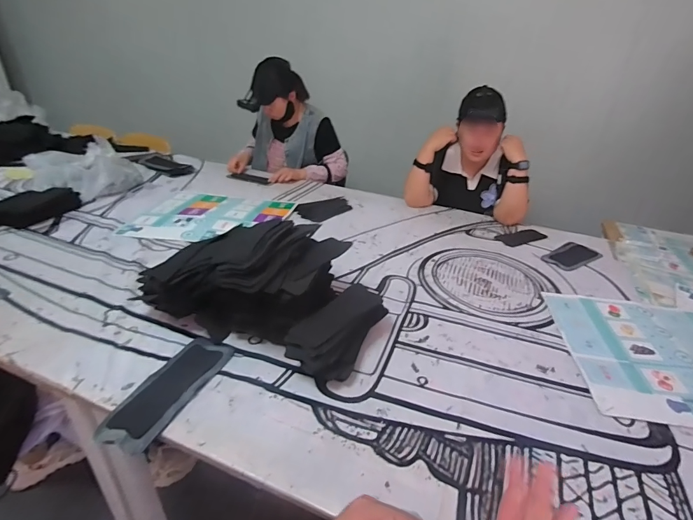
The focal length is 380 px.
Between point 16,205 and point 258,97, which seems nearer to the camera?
point 16,205

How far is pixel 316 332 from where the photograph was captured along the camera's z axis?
0.671 m

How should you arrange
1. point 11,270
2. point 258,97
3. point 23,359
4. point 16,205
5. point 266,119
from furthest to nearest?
point 266,119
point 258,97
point 16,205
point 11,270
point 23,359

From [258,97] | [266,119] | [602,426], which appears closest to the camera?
[602,426]

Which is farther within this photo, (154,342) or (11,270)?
(11,270)

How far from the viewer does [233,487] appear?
132.0 cm

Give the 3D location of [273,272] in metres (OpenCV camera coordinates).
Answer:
(-0.128, 0.022, 0.694)

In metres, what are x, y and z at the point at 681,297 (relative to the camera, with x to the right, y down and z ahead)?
(0.959, 0.107, 1.011)

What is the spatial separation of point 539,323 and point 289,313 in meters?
0.594

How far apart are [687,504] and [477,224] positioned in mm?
1000

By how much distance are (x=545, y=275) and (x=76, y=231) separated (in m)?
1.451

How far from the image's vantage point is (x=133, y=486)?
940 mm

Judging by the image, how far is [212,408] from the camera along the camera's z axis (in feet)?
2.188

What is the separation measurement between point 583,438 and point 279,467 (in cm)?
50.4

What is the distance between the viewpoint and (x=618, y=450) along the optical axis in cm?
61.0

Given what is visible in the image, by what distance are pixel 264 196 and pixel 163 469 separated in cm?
104.2

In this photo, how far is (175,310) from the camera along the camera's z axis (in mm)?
804

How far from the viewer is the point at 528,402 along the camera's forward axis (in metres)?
0.683

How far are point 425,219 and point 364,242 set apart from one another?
323mm

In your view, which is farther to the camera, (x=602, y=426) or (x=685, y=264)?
(x=685, y=264)

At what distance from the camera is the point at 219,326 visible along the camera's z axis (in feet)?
2.665

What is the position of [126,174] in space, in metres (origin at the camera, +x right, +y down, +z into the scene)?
(-0.856, -0.339, 1.539)

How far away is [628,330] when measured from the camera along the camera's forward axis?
34.14 inches
